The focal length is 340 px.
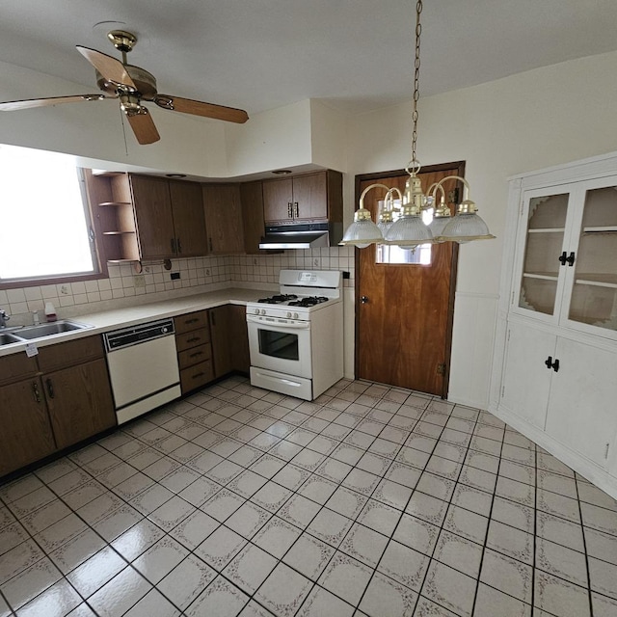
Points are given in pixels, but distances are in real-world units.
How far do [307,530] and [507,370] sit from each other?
2.00m

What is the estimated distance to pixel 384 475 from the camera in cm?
221

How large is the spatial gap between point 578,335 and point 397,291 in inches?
56.0

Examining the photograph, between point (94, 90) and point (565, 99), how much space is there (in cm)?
329

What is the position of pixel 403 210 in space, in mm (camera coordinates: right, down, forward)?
(350, -361, 1236)

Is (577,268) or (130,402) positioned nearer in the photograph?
(577,268)

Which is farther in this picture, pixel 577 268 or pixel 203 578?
pixel 577 268

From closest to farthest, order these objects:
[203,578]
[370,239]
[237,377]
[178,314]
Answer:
[370,239]
[203,578]
[178,314]
[237,377]

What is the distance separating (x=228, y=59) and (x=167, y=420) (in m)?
2.79

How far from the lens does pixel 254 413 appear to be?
10.1 feet

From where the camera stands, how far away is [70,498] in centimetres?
210

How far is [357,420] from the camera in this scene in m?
2.88

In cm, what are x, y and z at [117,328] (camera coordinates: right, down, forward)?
(-152, 16, 267)

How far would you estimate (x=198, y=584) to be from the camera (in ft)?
5.11

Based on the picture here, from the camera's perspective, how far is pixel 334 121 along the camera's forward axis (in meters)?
3.03

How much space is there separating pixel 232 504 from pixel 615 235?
2.82 metres

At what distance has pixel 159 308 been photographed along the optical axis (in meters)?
3.26

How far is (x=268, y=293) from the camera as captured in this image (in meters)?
4.02

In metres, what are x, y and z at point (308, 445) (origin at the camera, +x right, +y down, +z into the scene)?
(0.00, 1.05, 2.55)

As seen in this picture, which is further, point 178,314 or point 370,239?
point 178,314

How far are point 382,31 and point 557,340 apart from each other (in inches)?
87.3

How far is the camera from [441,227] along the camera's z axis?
137cm

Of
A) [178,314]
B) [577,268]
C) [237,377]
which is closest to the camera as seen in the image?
[577,268]
